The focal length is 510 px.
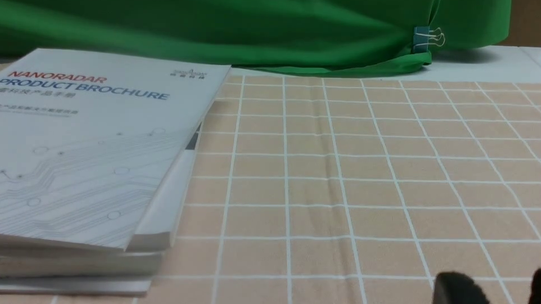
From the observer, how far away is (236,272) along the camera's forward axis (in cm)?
28.6

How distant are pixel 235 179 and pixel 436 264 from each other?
0.152m

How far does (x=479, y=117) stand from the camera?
0.441 m

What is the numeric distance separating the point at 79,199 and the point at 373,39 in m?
0.342

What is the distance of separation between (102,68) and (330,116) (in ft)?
0.688

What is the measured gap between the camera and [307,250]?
300 millimetres

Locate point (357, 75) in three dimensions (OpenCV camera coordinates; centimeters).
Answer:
(9.0, -8.0, 52.8)

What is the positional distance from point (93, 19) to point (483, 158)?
40.4 cm

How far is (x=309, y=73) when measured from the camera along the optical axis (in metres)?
0.530

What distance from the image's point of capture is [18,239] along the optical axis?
0.269m

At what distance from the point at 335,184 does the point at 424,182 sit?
0.209 ft

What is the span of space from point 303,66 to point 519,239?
0.300m

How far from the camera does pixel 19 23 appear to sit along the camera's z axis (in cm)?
53.6

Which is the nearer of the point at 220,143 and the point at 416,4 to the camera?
the point at 220,143

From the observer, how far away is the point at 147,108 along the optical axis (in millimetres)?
410

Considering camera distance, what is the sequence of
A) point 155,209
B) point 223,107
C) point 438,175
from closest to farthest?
point 155,209, point 438,175, point 223,107

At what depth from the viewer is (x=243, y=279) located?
0.924 feet

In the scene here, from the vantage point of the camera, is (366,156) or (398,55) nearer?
(366,156)

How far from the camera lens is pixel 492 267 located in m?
0.284

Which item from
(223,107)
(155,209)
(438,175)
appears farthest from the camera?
(223,107)

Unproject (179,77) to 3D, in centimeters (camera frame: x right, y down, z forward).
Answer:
(-7.9, -6.5, 46.1)

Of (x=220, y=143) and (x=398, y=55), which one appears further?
(x=398, y=55)

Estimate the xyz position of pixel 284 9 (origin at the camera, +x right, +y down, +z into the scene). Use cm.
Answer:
(1.4, -14.2, 51.8)
